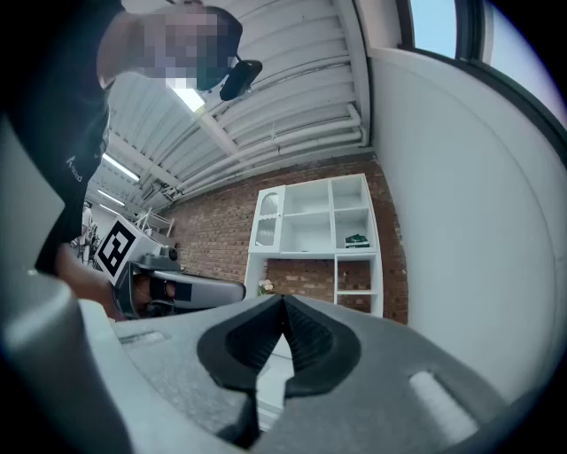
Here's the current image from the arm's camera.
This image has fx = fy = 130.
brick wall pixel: (213, 230)
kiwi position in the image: kiwi not visible
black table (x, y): not visible
